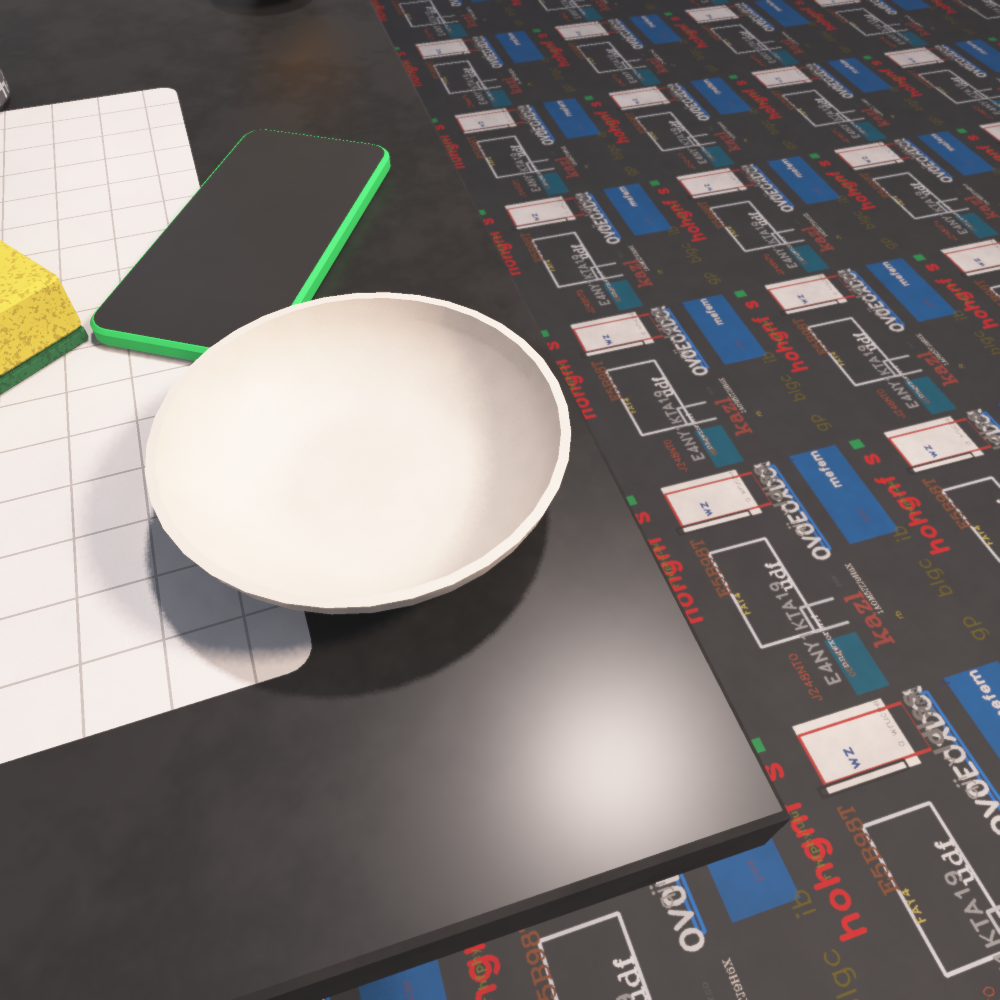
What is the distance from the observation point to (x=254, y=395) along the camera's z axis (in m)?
0.274

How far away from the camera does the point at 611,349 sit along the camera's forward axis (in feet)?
4.616

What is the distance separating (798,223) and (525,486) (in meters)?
1.622

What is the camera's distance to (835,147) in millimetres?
1829

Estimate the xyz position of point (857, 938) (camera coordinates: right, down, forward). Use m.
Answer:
(0.379, 0.465, 0.849)

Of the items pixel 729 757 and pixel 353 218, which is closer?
pixel 729 757

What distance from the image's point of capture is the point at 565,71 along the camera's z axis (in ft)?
6.702

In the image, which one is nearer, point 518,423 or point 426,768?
point 426,768

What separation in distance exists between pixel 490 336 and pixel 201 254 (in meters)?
0.142

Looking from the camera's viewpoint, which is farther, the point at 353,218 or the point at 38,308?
the point at 353,218

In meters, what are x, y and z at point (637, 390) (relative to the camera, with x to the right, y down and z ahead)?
(0.231, -0.184, 1.346)

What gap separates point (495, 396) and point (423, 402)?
0.027m

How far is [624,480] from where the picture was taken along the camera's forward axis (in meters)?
1.227

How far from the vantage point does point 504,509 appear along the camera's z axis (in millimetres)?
250

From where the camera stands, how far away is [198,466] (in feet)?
0.826

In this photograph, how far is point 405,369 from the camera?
0.287 m

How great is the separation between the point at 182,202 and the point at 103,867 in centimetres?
29.0
